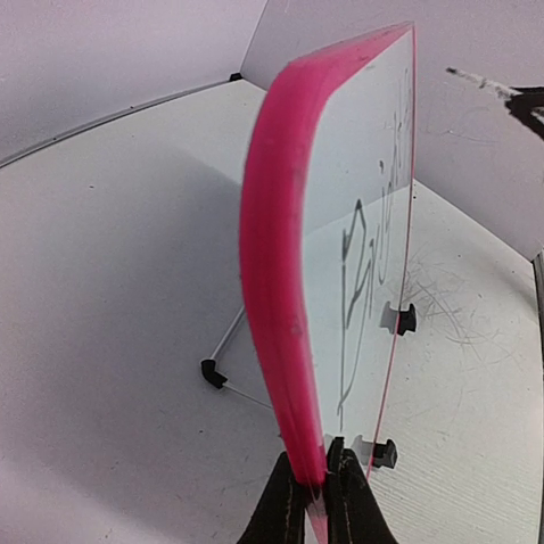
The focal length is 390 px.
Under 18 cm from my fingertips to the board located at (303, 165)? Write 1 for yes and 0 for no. 1
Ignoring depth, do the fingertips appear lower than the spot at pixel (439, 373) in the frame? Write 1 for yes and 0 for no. 1
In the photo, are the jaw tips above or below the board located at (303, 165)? below
